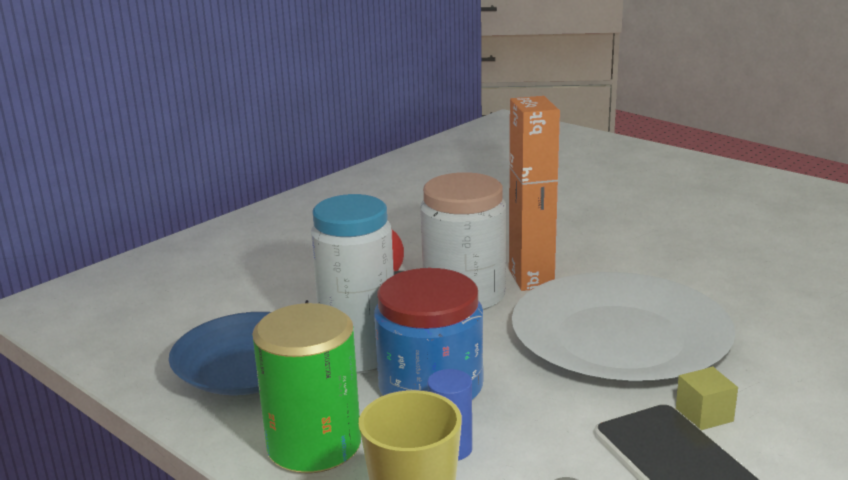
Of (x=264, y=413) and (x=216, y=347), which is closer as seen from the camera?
(x=264, y=413)

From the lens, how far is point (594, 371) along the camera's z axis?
0.799 m

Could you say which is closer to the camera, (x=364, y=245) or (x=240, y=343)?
(x=364, y=245)

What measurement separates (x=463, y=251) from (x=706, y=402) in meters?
0.269

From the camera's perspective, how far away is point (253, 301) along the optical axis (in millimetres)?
967

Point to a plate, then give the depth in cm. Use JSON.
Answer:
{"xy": [623, 326], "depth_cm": 88.9}

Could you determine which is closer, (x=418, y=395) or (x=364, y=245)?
(x=418, y=395)

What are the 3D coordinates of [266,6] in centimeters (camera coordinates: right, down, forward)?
(-20.2, -30.0, 121.2)

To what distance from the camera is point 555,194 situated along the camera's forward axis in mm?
930

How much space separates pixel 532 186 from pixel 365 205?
7.77 inches

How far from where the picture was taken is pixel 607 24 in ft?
7.584

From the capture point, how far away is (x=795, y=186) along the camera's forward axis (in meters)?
1.206

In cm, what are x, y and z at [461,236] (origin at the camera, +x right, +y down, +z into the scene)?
(3.5, -0.3, 88.9)

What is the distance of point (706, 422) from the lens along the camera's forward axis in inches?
29.28

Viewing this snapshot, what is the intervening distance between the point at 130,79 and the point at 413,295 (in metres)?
0.523

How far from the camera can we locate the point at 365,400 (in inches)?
31.41

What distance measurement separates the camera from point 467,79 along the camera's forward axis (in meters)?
1.553

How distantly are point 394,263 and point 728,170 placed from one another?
1.767ft
